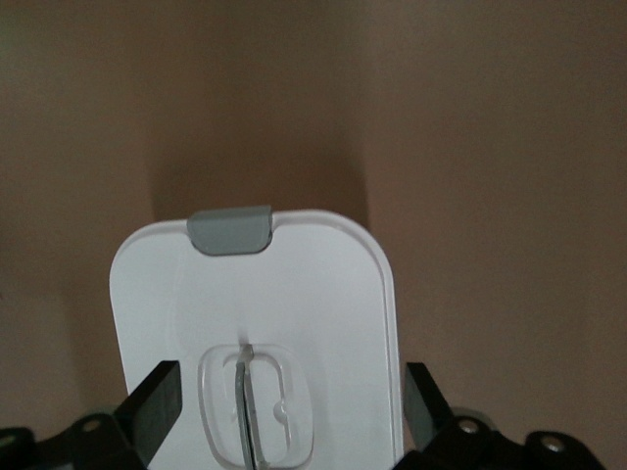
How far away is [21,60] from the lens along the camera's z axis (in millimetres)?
448

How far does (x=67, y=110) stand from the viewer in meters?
0.451

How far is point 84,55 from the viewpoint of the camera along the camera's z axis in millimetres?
436

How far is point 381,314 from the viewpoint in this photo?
282mm

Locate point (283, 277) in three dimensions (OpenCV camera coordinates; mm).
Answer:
(-25, 29, 287)

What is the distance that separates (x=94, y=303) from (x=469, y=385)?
0.482 meters

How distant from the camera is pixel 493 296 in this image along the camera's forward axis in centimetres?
42.1

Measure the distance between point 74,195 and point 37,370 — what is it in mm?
261

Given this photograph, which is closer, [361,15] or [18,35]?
[361,15]

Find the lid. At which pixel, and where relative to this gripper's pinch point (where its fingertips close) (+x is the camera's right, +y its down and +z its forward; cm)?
(323, 295), offset (1.6, -2.0, 12.1)

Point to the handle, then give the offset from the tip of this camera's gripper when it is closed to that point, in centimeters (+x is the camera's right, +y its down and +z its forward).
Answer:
(251, 412), offset (-4.4, 8.3, 15.2)

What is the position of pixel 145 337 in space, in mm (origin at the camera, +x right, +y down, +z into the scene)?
(-144, 82, 317)

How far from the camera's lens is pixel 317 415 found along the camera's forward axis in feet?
1.014

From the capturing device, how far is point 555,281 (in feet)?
1.342

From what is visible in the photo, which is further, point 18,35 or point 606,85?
point 18,35

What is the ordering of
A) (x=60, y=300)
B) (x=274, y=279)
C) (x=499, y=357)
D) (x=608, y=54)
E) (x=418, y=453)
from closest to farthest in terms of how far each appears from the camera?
(x=418, y=453)
(x=274, y=279)
(x=608, y=54)
(x=499, y=357)
(x=60, y=300)

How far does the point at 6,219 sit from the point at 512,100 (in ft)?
2.043

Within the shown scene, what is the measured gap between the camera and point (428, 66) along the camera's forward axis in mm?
388

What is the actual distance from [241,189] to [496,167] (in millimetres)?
279
